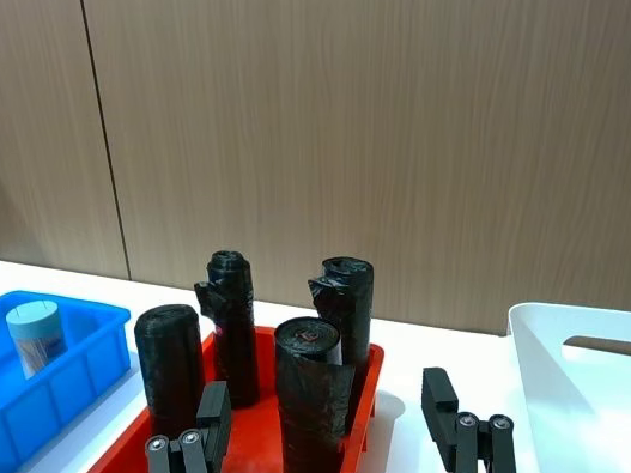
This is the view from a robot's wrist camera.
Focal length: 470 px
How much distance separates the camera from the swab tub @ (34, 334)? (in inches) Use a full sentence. The swab tub @ (34, 334) lies at roughly 19.3 inches from the camera.
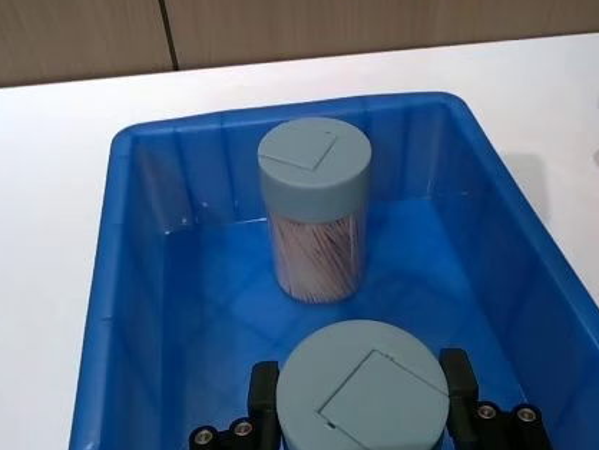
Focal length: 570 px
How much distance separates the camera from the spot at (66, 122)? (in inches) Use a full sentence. The spot at (66, 122) lies at roughly 16.2 inches from the camera.
